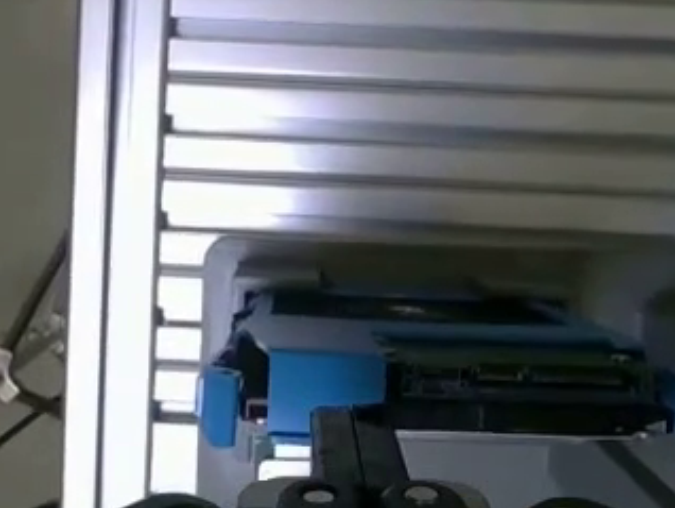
Q1. Could you estimate how far the disk at 455,377 is from the camera?
A1. 199 mm

Q2. Could you estimate how far the point at 270,351 is from the camera?
A2. 195 mm

Q3. Could you estimate how far the point at 158,489 is from the camera?
A3. 368 mm

Q4. Could you estimate how far the point at 41,464 is from the camera?
A4. 1175 mm

Q5. Could you estimate how far the point at 268,504 is from the camera?
A5. 126 mm

